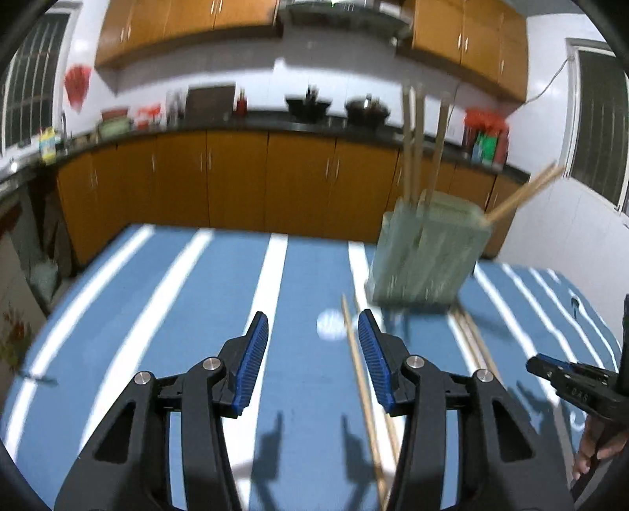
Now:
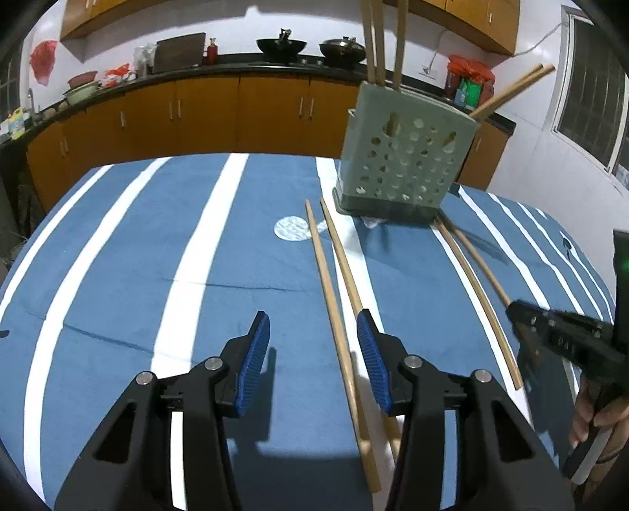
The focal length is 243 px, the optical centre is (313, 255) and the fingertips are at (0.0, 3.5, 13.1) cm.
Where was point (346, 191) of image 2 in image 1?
[377, 294]
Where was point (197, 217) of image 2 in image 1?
[248, 305]
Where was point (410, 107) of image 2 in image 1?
[436, 228]
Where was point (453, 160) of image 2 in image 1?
[469, 258]
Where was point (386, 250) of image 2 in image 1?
[408, 342]
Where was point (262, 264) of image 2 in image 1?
[308, 359]
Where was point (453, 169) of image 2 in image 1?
[469, 264]
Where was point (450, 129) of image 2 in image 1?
[468, 235]
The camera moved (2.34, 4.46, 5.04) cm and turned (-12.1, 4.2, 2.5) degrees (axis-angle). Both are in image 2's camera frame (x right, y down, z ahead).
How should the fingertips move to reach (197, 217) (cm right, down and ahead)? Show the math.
Match in image 1: (248, 305)
Lens distortion: too large to triangulate
Depth ≈ 22.5 cm
Right of the camera ≈ -11.8 cm
Down from the camera ≈ -3.8 cm
Offset = (right, down, depth) − fingertips = (-11.8, -3.8, 22.5) − (0.0, 3.5, 13.1) = (-11.8, -7.3, 9.4) cm
If I closed now, would that point be between the fingertips? no
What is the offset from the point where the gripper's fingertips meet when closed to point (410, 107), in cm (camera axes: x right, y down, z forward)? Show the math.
Match in image 1: (436, 228)
Lens distortion: too large to triangulate
Depth ≈ 17.4 cm
Right of the camera ≈ 8.6 cm
Down from the camera ≈ -13.1 cm
Offset = (right, down, depth) − fingertips = (8.6, -13.1, 17.4) − (0.0, 3.5, 13.1) = (8.6, -16.6, 4.3) cm
If I closed now, would that point be between the fingertips? no
